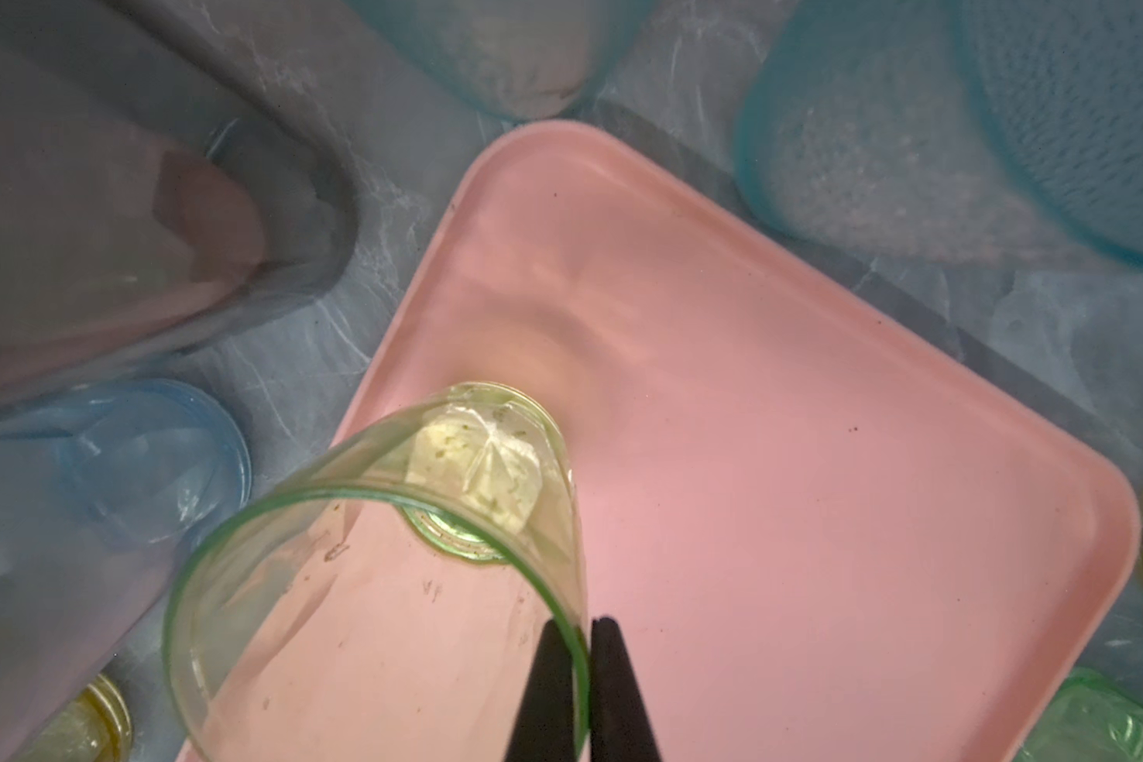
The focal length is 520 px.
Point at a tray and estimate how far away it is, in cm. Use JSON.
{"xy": [859, 544], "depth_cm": 19.4}
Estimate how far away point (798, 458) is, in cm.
18.8
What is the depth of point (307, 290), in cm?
15.9
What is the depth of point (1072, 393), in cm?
19.5
